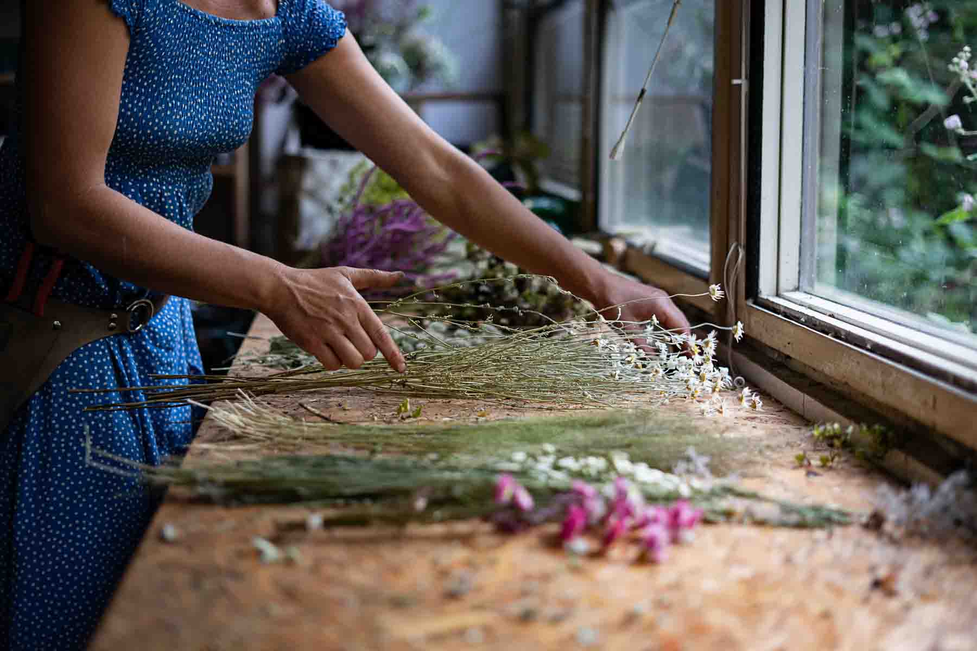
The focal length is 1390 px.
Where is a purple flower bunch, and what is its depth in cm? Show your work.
Location: (600, 515)
Endpoints: (496, 502), (693, 527)
Apparent span = √((693 − 496)² + (527 − 502)²) = 199 px
Actual span ≈ 17.7 cm
Depth = focal length × actual span / apparent span = 1390 × 17.7 / 199 = 123.6 cm
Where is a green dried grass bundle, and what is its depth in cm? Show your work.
Location: (438, 479)
Endpoints: (86, 456), (848, 515)
Apparent span = √((848 − 86)² + (515 − 456)²) = 764 px
Actual span ≈ 71.2 cm
Depth = focal length × actual span / apparent span = 1390 × 71.2 / 764 = 129.5 cm
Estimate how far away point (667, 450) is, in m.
1.377
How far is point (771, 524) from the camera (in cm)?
126.8
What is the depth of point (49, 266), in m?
1.630
